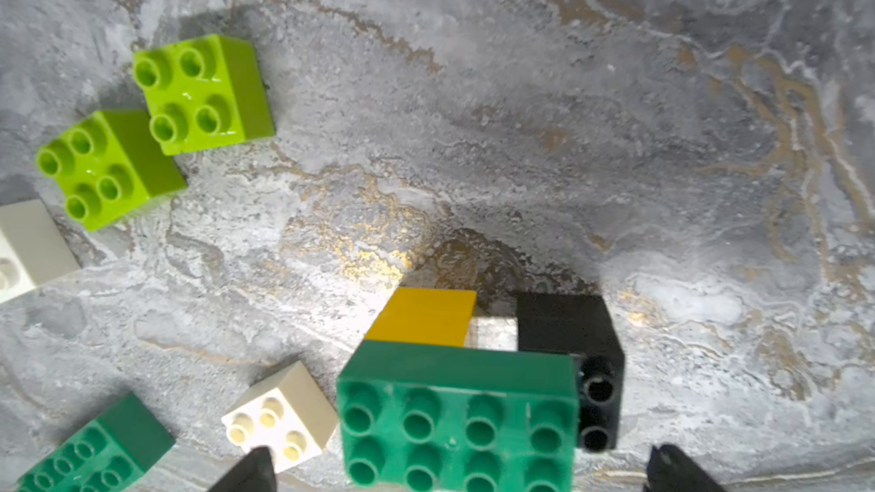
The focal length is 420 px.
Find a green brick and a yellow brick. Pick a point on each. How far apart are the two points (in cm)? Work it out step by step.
Green brick: pixel (454, 419), depth ~ 10.2 cm
Yellow brick: pixel (425, 317), depth ~ 13.4 cm
Difference across the image ~ 2.0 cm
Depth difference = 13.4 - 10.2 = 3.2 cm
Straight-line distance = sqrt(difference across the image**2 + depth difference**2) = sqrt(2.0**2 + 3.2**2) = 3.8 cm
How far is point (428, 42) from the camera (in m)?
0.14
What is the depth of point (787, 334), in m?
0.15
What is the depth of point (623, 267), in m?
0.15
